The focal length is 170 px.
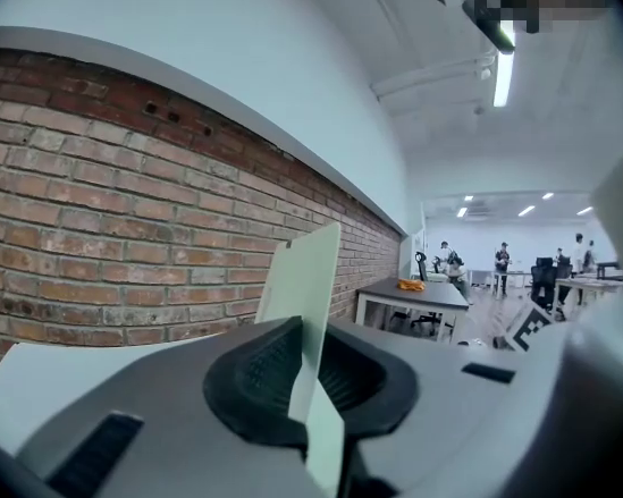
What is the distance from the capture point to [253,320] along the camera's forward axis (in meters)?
0.633

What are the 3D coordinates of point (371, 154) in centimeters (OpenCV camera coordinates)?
(49.6, -75.5, 122.8)

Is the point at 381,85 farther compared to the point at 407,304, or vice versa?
the point at 381,85

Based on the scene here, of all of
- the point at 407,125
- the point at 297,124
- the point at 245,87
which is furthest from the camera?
the point at 407,125

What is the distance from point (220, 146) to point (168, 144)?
0.174m

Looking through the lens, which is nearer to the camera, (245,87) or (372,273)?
(245,87)

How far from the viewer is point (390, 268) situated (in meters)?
2.352

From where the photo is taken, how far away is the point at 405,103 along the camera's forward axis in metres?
1.735

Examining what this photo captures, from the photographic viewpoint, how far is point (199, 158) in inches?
16.93

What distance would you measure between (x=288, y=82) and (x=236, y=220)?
0.605 metres

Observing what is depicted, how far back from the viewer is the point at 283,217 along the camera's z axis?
2.392 feet

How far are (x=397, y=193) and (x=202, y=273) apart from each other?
7.401ft

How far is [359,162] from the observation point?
102.3cm

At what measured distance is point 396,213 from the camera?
6.294ft

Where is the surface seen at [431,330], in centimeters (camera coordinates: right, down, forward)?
(181.8, 126.4, 221.0)

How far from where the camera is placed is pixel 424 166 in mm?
2600

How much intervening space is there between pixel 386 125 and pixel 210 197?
223.9 centimetres

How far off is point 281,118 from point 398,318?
324.1 cm

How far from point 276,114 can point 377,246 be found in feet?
5.227

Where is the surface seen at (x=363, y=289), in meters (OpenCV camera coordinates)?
(0.427, 0.338, 1.369)

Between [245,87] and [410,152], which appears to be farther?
[410,152]

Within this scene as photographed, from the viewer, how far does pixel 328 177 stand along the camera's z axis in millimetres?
886

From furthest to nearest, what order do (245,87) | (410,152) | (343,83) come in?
(410,152) > (343,83) > (245,87)
